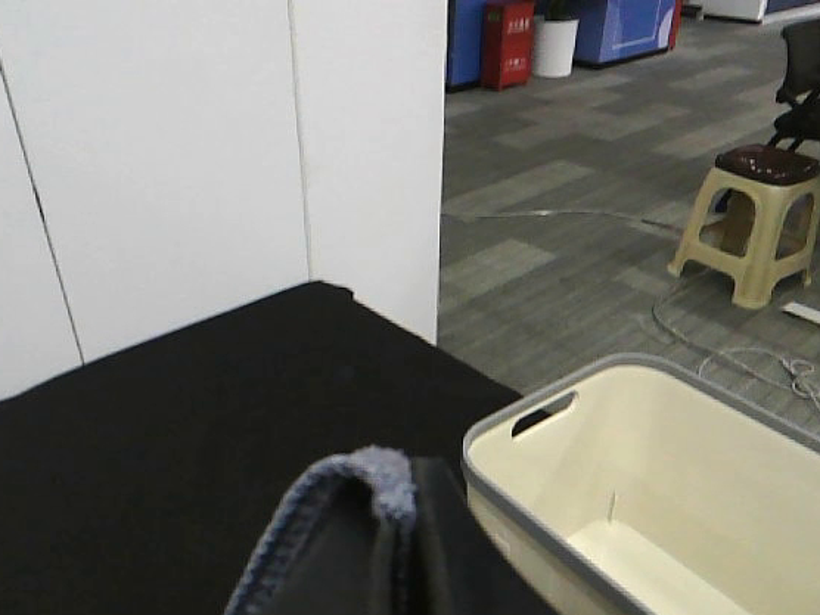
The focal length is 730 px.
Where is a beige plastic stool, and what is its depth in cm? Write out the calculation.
Position in the image: (754, 207)
Opposite edges: (733, 288), (789, 150)
Size in the image = sqrt((789 - 733)^2 + (288 - 150)^2) = 149 px
Physical size ≈ 52.1 cm
Distance from the camera = focal length * physical size / size in the image = 730 * 52.1 / 149 = 255.3 cm
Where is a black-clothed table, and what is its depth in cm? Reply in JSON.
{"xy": [126, 488], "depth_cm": 83.2}
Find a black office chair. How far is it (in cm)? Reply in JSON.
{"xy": [816, 61], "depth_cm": 283.5}
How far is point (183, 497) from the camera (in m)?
0.820
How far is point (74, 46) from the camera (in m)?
0.887
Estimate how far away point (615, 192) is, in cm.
339.6
